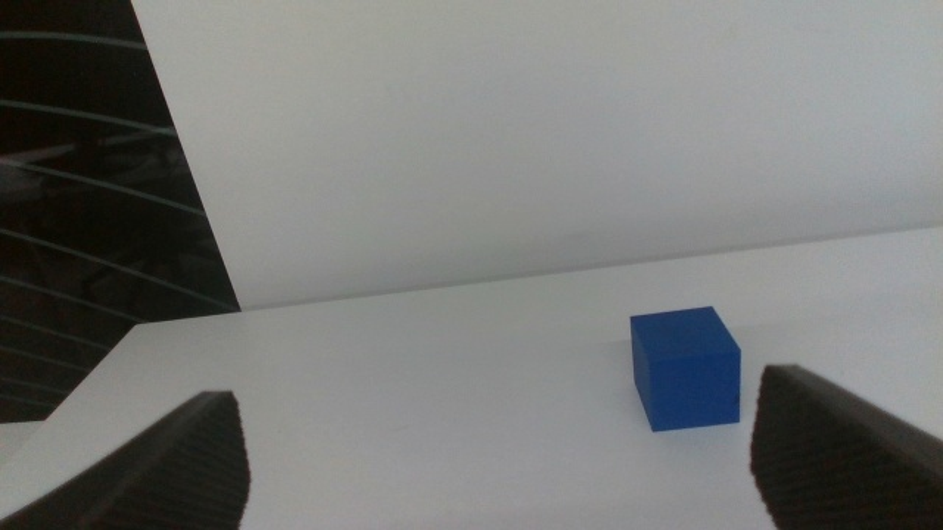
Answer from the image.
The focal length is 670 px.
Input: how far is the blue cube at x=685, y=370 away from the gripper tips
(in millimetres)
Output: My estimate: 278 millimetres.
